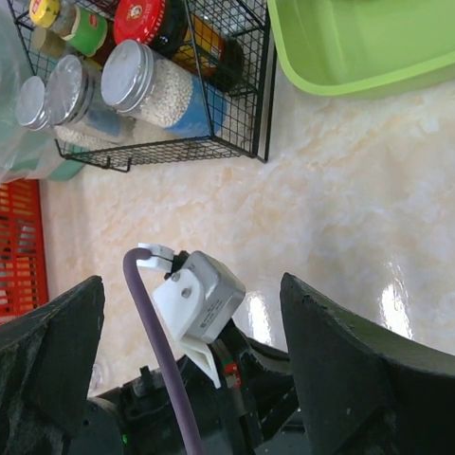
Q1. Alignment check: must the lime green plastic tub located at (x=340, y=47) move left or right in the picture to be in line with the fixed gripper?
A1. left

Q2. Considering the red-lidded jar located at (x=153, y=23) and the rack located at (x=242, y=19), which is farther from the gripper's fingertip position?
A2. rack

